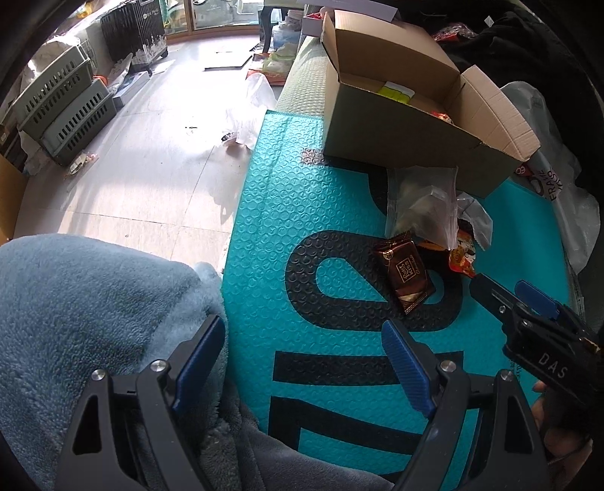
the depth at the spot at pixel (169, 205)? Approximately 0.643 m.
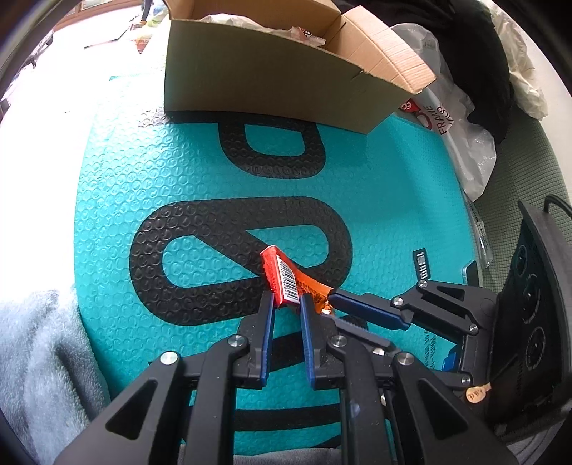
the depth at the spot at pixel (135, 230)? Approximately 0.119 m.
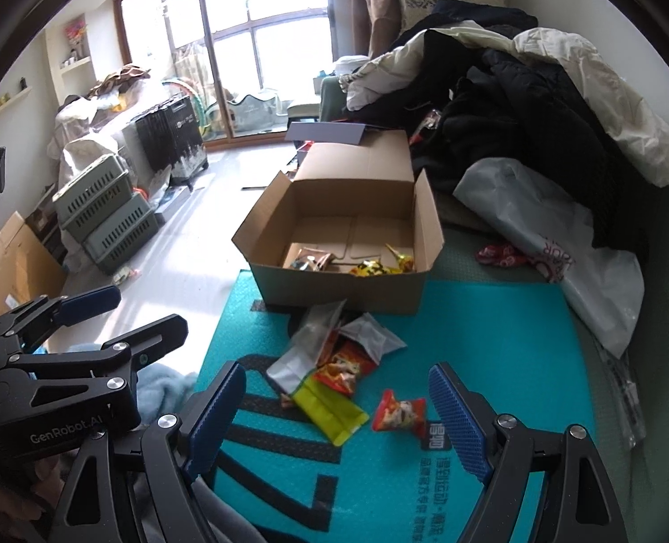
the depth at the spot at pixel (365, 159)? Approximately 0.530 m.
